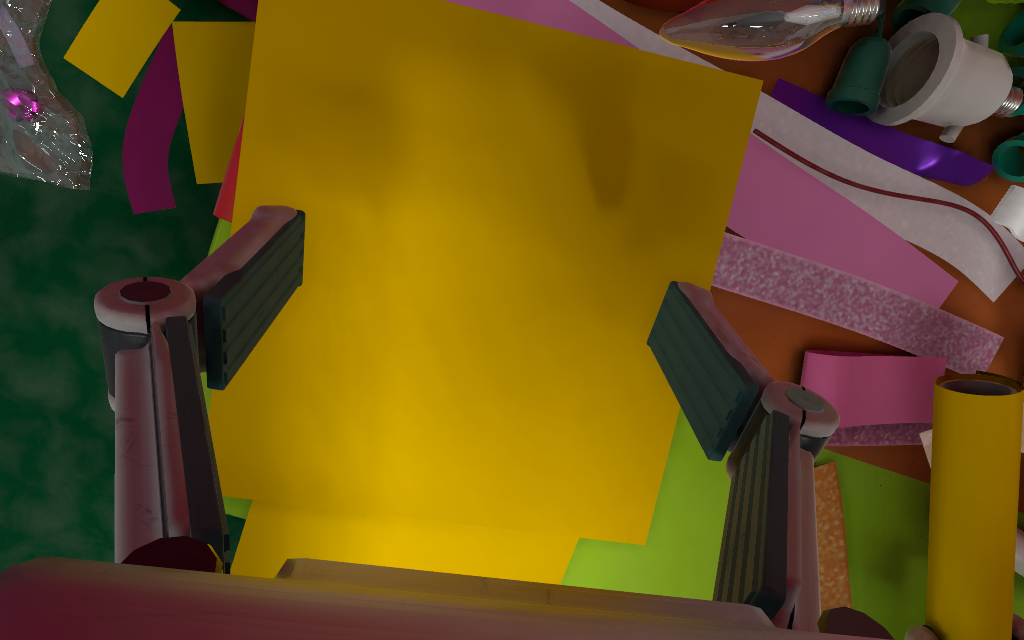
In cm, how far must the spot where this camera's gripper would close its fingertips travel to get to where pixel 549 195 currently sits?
8.0

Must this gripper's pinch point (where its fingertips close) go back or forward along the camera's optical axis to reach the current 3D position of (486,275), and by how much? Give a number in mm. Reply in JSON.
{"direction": "forward", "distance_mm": 65}

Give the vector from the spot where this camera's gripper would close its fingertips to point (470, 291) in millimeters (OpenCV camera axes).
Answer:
(-10, -4, 66)

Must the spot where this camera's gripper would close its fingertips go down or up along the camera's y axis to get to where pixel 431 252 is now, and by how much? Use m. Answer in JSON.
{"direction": "up", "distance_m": 0.020}

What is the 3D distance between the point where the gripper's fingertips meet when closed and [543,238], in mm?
73

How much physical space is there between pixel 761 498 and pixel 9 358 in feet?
2.656

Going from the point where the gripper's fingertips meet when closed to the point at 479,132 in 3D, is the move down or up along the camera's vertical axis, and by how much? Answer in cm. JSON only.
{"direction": "up", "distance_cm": 6.8}

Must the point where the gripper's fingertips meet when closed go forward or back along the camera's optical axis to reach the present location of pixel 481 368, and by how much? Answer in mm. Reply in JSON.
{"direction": "forward", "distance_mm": 73}

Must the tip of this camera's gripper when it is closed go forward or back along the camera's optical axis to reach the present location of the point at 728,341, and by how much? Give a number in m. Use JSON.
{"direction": "back", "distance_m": 0.022}

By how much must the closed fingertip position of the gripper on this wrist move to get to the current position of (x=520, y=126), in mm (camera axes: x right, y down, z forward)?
(10, -70, 56)

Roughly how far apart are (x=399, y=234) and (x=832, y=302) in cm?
19.4

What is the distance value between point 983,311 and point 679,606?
0.291 meters

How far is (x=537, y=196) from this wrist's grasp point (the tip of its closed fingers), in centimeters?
7.8

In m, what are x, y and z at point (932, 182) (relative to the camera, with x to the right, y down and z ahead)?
(0.187, -0.061, 0.251)

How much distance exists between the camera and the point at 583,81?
228 mm

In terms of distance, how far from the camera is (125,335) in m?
0.106

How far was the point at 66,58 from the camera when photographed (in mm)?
590

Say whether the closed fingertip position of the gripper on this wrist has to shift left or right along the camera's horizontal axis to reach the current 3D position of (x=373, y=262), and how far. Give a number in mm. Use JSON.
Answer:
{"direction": "left", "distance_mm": 50}

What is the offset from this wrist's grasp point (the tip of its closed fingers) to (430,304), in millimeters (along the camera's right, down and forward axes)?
(-27, 1, 65)

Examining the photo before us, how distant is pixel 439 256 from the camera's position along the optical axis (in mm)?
234
